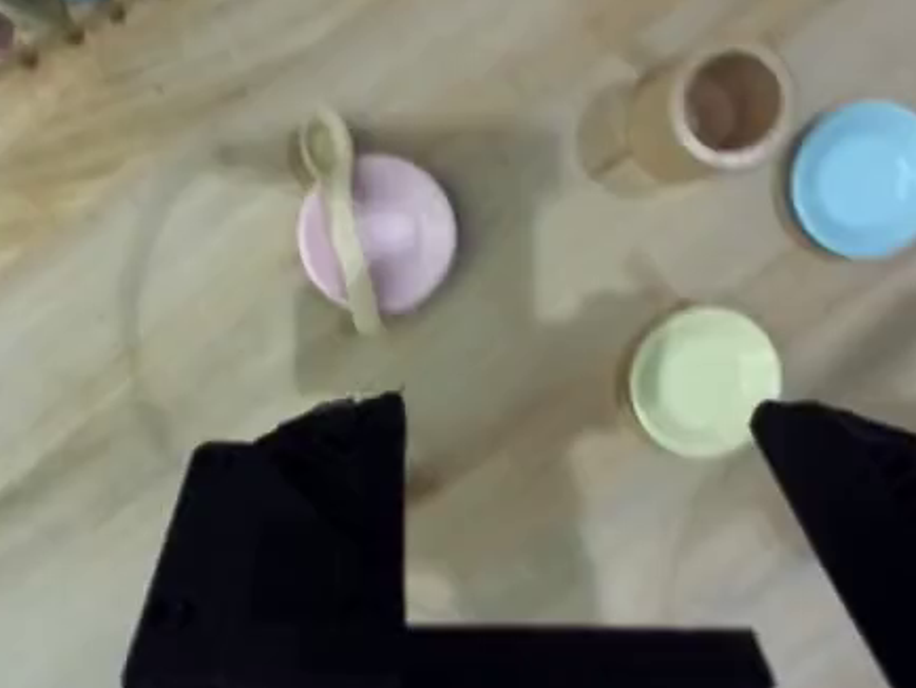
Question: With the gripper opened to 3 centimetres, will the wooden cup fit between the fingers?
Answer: no

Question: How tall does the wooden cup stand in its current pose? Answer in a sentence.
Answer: It's 6.0 centimetres tall.

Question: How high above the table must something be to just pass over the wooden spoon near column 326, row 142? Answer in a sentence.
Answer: Its top is 2.0 centimetres up.

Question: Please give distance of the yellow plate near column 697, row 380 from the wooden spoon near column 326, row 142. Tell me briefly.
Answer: 23.1 centimetres or so.

